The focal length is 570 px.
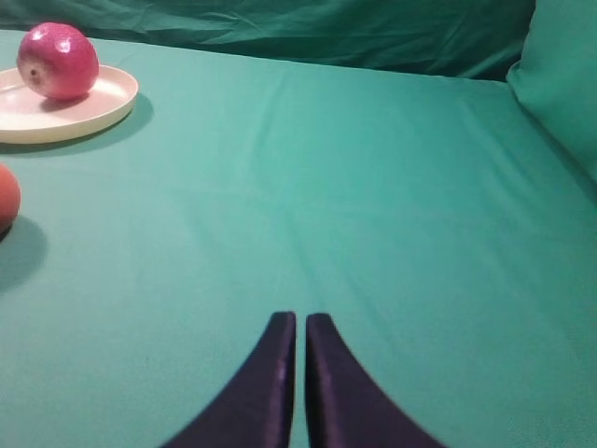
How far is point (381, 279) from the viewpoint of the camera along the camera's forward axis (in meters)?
0.328

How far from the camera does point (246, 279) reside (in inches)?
12.63

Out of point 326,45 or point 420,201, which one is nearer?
point 420,201

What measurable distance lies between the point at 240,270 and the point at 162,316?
55 mm

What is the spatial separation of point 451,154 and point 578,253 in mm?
152

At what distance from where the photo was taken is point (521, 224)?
394mm

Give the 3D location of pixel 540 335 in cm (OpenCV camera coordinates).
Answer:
(13.2, 5.0, 30.0)

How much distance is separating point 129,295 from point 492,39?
607 mm

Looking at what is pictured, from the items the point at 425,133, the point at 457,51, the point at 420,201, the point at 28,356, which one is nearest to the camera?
the point at 28,356

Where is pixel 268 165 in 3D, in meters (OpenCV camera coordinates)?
(-0.016, -0.059, 0.444)

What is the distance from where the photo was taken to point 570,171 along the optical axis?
0.477 m

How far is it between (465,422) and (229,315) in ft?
0.405

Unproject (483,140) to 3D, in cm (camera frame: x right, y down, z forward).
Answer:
(17.8, -9.1, 52.0)

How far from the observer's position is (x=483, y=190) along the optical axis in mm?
433

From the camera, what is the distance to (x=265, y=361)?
0.091m

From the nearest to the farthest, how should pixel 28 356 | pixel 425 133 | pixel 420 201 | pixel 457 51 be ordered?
pixel 28 356, pixel 420 201, pixel 425 133, pixel 457 51

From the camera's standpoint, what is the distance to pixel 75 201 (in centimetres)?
37.9

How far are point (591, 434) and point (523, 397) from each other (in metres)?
0.031

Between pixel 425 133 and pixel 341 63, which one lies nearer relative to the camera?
pixel 425 133

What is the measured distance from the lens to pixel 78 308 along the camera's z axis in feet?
0.964

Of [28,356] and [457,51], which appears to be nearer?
[28,356]

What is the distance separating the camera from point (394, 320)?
0.985 ft

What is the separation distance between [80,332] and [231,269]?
8.9cm
